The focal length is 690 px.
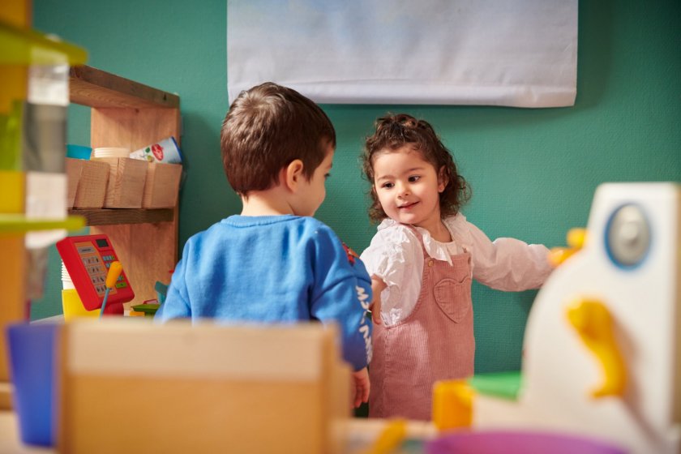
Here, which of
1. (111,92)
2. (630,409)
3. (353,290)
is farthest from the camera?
(111,92)

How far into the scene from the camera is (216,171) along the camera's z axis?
2016 millimetres

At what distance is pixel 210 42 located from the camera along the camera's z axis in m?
1.99

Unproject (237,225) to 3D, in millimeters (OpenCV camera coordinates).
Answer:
(-189, -2, 1264)

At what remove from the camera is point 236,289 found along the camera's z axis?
1227 mm

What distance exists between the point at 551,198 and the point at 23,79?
1.40 meters

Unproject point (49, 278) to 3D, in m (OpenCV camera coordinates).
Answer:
(-0.89, 0.16, 2.10)

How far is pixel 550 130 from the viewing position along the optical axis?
186 cm

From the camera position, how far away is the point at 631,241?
670 millimetres

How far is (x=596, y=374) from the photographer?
687 mm

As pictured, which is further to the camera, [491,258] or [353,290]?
[491,258]

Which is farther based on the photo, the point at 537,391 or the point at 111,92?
the point at 111,92

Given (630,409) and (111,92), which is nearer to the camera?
(630,409)

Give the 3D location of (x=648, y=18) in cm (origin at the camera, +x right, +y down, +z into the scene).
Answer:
(81, -55, 182)

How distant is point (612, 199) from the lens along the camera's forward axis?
2.29 ft

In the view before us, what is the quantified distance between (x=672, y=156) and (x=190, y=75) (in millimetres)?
1355

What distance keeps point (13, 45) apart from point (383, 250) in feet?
3.42

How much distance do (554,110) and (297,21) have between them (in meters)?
0.74

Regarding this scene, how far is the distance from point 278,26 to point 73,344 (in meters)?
1.44

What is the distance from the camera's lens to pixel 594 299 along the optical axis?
2.27ft

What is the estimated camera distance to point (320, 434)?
59 cm

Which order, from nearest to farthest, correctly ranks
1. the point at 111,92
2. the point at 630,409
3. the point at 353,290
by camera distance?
1. the point at 630,409
2. the point at 353,290
3. the point at 111,92

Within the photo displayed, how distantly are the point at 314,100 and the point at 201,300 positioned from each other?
2.73 feet
